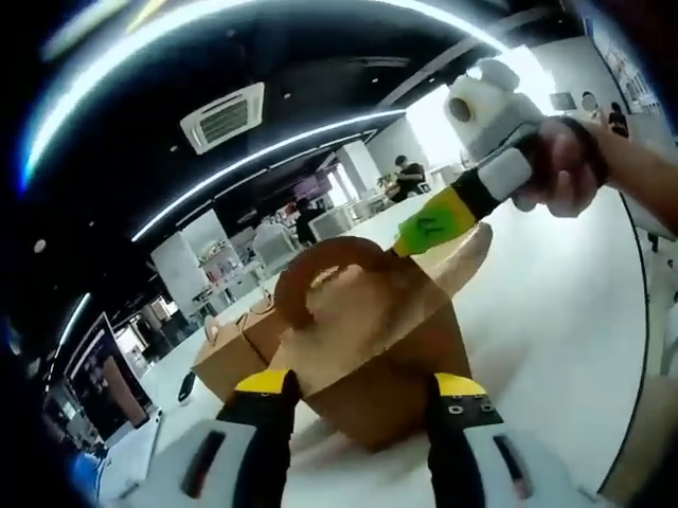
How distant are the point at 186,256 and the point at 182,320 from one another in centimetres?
154.5

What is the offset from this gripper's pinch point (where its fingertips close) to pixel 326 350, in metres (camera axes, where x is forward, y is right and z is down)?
(-0.005, -0.014, -0.006)

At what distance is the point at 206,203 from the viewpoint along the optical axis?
4079 millimetres

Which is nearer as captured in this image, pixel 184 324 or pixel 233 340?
pixel 233 340

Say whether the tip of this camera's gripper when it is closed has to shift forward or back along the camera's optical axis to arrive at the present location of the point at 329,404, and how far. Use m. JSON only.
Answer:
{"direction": "back", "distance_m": 0.022}

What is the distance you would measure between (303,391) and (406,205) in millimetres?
1065

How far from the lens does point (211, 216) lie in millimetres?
3436

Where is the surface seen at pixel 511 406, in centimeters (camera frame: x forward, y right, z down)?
(10.4, 10.7, 9.3)

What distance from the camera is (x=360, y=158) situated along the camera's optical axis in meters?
5.382

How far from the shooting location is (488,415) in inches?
2.43

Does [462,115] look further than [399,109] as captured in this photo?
No

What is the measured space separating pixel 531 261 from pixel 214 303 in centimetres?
490.8

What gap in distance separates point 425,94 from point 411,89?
1.147 ft

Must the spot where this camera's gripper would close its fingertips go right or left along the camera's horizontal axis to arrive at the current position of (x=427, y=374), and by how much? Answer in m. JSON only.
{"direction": "right", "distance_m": 0.043}

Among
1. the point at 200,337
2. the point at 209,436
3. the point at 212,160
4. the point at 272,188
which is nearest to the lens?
the point at 209,436

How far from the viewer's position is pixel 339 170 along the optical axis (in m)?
5.716

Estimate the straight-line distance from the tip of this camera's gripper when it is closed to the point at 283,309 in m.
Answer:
0.055

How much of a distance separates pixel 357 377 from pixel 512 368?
0.415 feet

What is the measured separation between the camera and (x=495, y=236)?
1.083 ft

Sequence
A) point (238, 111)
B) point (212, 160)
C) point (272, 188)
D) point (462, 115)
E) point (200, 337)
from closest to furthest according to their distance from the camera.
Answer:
point (462, 115) < point (200, 337) < point (238, 111) < point (212, 160) < point (272, 188)

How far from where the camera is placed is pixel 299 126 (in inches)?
129.50

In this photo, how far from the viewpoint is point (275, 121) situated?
2708 millimetres

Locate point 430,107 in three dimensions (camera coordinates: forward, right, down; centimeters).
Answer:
(366.7, 162.0, -356.2)

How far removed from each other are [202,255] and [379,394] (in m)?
4.253

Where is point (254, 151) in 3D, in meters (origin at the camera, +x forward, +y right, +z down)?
(3.203, -1.761, -2.097)

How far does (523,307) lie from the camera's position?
174 mm

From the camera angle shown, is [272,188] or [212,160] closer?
[212,160]
